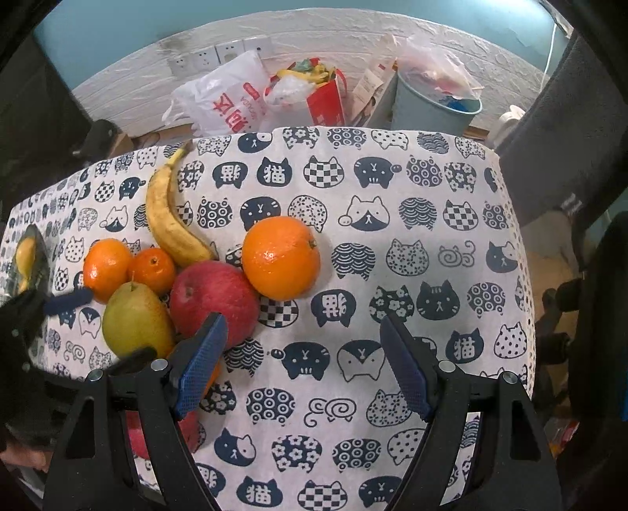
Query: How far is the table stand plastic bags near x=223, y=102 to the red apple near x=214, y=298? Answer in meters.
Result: ~0.598 meters.
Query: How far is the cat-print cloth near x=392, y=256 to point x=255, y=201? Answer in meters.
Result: ~0.142 meters.
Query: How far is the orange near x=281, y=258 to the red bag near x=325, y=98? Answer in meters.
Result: ~0.491 meters.
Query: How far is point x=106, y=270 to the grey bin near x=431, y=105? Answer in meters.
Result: ~0.637 meters.
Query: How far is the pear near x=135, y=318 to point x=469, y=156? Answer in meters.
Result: ~0.356 meters.
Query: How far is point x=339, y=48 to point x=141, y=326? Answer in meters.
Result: ~0.752 meters.
